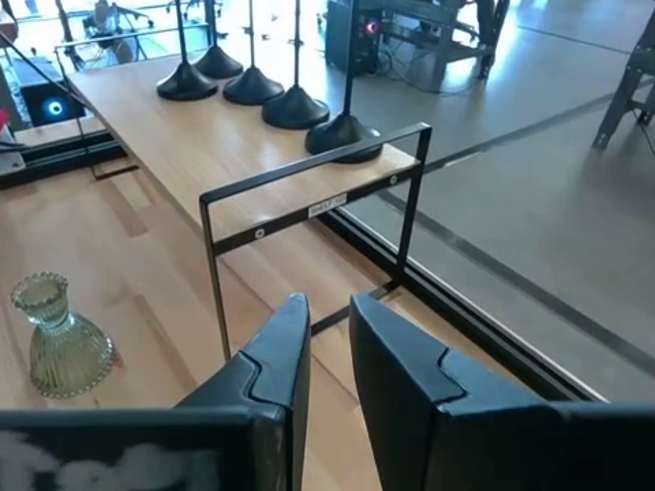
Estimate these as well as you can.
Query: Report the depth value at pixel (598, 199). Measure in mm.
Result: The depth is 2217 mm.
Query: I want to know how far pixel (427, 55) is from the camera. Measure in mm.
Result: About 3261 mm.
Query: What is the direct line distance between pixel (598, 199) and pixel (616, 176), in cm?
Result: Looks like 30.0 cm.
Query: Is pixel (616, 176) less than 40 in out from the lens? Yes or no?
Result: No
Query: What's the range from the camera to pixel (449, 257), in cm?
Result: Somewhere near 183.2 cm.
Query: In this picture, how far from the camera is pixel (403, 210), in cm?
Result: Roughly 204.9 cm.
